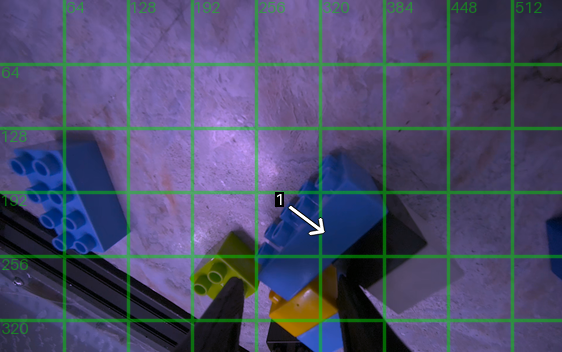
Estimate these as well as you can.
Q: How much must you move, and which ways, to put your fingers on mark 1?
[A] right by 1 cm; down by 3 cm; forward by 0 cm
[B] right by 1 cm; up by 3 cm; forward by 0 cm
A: [B]
